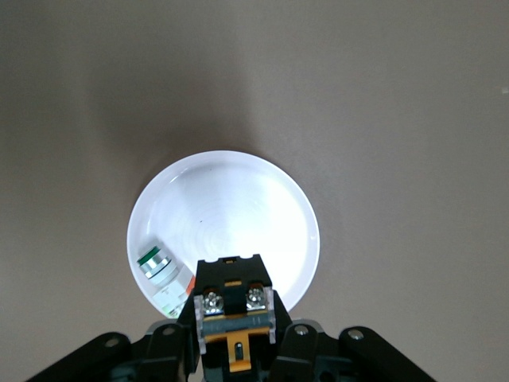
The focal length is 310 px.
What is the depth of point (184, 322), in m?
0.125
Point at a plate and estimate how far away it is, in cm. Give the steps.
Pixel: (230, 207)
Endpoints: (126, 238), (317, 226)
Apparent size = sqrt((317 - 126)^2 + (238 - 226)^2) = 191 px
Actual size: about 18.2 cm
Distance from the camera = focal length * actual size / apparent size = 310 * 18.2 / 191 = 29.5 cm
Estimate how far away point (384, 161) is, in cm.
30.4
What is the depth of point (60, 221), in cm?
30.6
